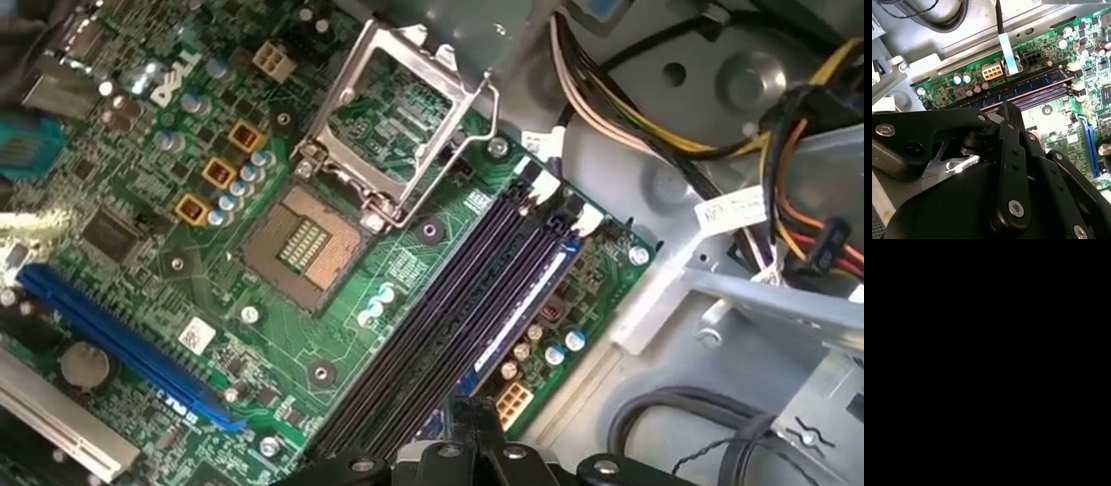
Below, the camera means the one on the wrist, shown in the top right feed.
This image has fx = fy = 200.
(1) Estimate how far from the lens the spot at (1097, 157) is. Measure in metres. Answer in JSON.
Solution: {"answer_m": 0.256}
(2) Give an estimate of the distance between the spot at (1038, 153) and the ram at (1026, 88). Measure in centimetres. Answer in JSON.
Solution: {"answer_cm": 8.6}
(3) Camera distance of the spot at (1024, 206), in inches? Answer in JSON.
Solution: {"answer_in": 2.5}
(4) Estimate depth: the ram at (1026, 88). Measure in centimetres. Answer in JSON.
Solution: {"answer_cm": 17.9}
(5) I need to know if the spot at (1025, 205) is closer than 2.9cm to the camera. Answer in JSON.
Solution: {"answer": false}
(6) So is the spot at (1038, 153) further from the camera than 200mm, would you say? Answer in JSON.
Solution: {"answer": false}
